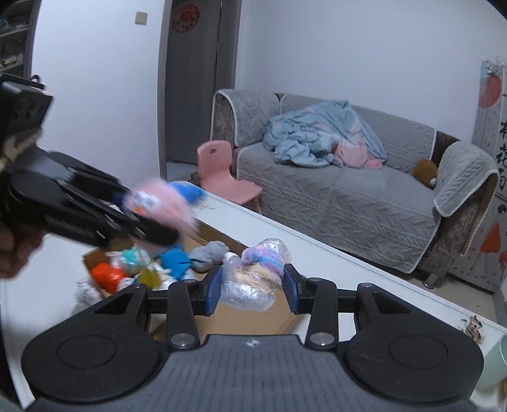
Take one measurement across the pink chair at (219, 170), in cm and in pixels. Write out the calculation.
True size ≈ 37.7 cm
Opposite edges: (201, 145), (243, 204)
Size in the image = √((243 − 201)² + (204 − 145)²) = 72 px
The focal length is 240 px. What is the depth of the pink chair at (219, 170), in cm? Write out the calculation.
Distance = focal length × true size / size in the image = 240 × 37.7 / 72 = 125.7 cm
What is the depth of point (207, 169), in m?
1.210
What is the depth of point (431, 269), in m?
0.930
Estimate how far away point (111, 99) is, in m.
1.070
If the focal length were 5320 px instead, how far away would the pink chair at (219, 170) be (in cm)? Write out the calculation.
Distance = focal length × true size / size in the image = 5320 × 37.7 / 72 = 2785.6 cm
